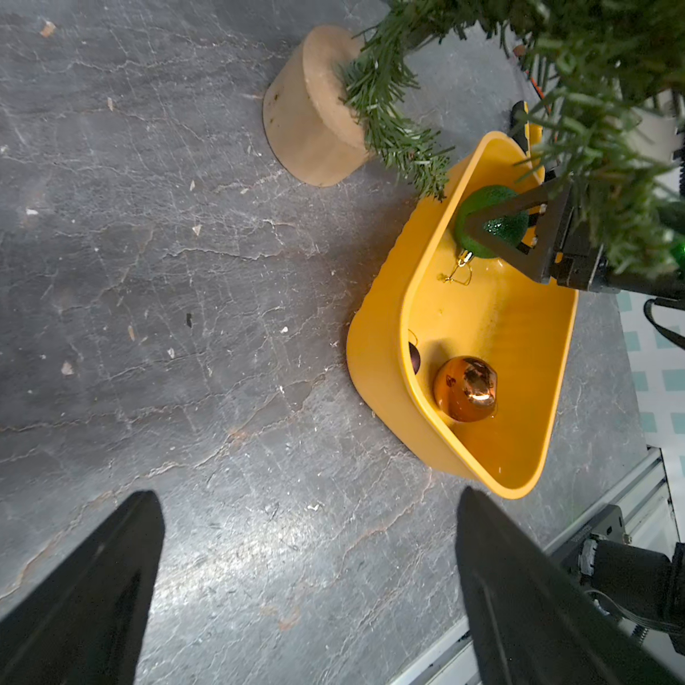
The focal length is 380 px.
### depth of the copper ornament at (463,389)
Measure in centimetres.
Close to 29.8 centimetres.

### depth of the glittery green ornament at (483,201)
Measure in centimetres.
Close to 32.2 centimetres.

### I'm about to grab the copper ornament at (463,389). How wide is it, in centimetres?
Close to 4.8 centimetres.

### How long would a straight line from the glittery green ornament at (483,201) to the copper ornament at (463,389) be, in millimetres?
They're about 149 millimetres apart.

